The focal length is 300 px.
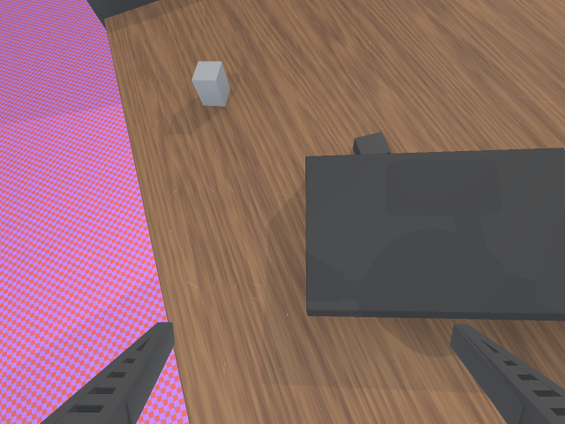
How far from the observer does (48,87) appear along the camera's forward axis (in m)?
1.758

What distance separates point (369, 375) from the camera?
23.2cm

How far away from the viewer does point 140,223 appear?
132.7cm

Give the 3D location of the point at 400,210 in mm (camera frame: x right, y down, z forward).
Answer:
(94, -1, 239)

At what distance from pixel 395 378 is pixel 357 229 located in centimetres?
11.7

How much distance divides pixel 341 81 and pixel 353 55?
0.047 metres

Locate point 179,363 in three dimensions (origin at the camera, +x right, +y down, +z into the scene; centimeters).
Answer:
(-8.5, 12.5, 24.8)

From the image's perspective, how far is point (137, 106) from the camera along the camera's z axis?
0.374 meters

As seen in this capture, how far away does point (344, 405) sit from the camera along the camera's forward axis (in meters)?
0.225

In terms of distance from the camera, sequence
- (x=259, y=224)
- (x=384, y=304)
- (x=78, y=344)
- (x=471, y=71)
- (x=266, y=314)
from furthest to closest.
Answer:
(x=78, y=344) → (x=471, y=71) → (x=259, y=224) → (x=266, y=314) → (x=384, y=304)

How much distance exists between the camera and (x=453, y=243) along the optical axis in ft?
0.737

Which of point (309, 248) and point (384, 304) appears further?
point (309, 248)

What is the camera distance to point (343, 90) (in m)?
0.352

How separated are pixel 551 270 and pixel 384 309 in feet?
0.393

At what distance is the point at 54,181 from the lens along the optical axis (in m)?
1.471

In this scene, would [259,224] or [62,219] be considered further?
[62,219]

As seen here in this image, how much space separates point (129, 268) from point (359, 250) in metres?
1.248

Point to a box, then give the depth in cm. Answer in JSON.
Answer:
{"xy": [437, 235], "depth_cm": 22.8}

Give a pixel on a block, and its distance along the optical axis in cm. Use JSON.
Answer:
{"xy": [371, 144], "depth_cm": 29.7}
